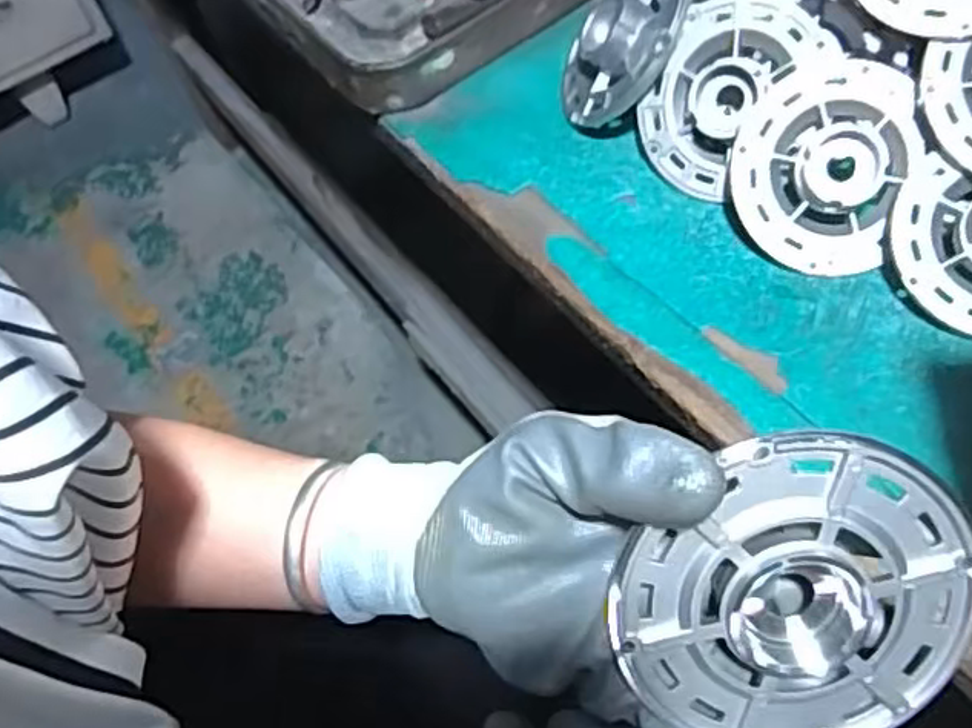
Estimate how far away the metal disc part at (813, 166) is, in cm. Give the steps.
Endpoints: (827, 55), (827, 278)
Physical span ≈ 12.0 cm
Apparent span = 278 - 55 = 223 px
Focal length ≈ 930 px
Depth = focal length × physical span / apparent span = 930 × 12.0 / 223 = 50.0 cm
